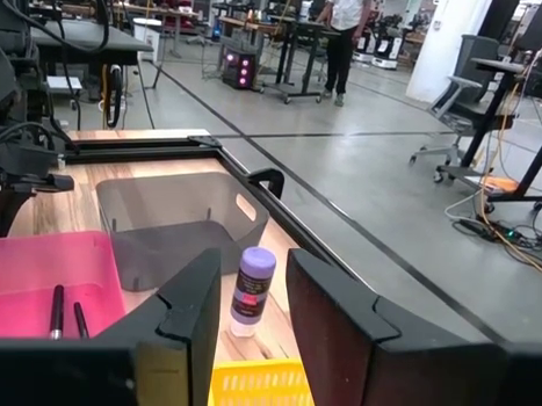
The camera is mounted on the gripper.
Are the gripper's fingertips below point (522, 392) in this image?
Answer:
No.
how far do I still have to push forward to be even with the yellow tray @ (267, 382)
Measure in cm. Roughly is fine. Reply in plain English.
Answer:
Moving straight along its axis, the tool tip reaches the level of the yellow tray @ (267, 382) after 14 cm.
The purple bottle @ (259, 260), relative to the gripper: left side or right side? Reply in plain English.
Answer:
To line up with the purple bottle @ (259, 260), the gripper must shift right.
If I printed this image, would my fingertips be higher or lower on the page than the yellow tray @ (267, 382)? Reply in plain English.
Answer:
In the image, the fingertips appear higher than the yellow tray @ (267, 382).
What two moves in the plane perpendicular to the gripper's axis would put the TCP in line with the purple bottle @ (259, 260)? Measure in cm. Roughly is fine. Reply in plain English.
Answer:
The sideways and vertical offset from the gripper's axis to the purple bottle @ (259, 260) is 3 cm right and 13 cm down.
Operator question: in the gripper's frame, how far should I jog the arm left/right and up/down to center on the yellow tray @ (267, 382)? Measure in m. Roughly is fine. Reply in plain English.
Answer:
Aligning the claw with the yellow tray @ (267, 382) in the gripper frame takes 0.03 m right and 0.20 m down.
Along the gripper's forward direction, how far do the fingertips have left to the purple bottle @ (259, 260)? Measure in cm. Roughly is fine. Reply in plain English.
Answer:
Along where the gripper points, the separation between its tips and the purple bottle @ (259, 260) is 22 cm.
